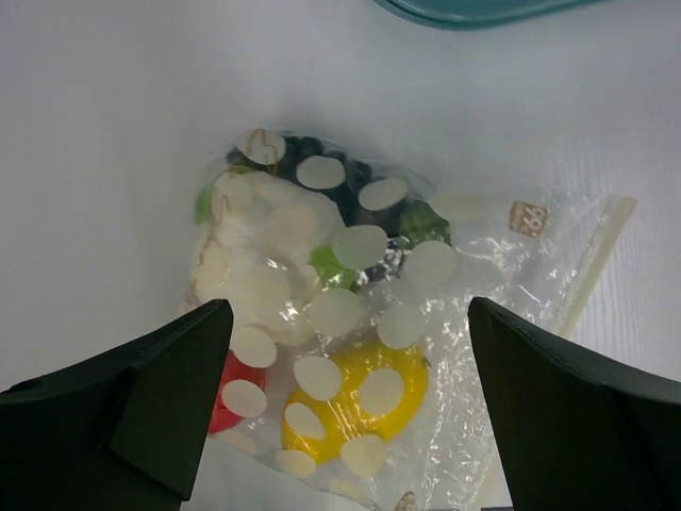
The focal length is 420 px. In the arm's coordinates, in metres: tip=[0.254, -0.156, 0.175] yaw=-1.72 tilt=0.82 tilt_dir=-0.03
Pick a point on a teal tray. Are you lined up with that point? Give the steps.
Teal tray: at (452, 15)
Where the gripper would land, going straight down: (370, 281)
Gap right in the image ~ 0.050 m
Gap up in the image ~ 0.170 m
Image right, in the arm's axes = (cos(yaw), sin(yaw)) = (cos(-1.72), sin(-1.72)) = (-0.149, -0.989)
Image up, in the arm's axes = (-sin(yaw), cos(yaw)) = (0.989, -0.149)
Move = gap right * image right + gap up * image up = 0.050 * (-0.149, -0.989) + 0.170 * (0.989, -0.149) = (0.161, -0.075) m
New position = tip + move = (0.254, -0.156) + (0.161, -0.075) = (0.415, -0.231) m
Length of the move = sqrt(0.161**2 + (-0.075)**2) = 0.178 m
Lined up (within 0.02 m)? 0.178 >= 0.02, so no
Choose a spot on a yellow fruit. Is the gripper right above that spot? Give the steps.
Yellow fruit: at (346, 421)
Where the gripper would land, going straight down: (370, 281)
Gap right in the image ~ -0.015 m
Gap up in the image ~ -0.082 m
Image right, in the arm's axes = (cos(yaw), sin(yaw)) = (cos(-1.72), sin(-1.72)) = (-0.149, -0.989)
Image up, in the arm's axes = (-sin(yaw), cos(yaw)) = (0.989, -0.149)
Move = gap right * image right + gap up * image up = -0.015 * (-0.149, -0.989) + (-0.082) * (0.989, -0.149) = (-0.079, 0.027) m
New position = tip + move = (0.254, -0.156) + (-0.079, 0.027) = (0.175, -0.129) m
Length of the move = sqrt((-0.079)**2 + 0.027**2) = 0.083 m
Lined up (within 0.02 m)? 0.083 >= 0.02, so no
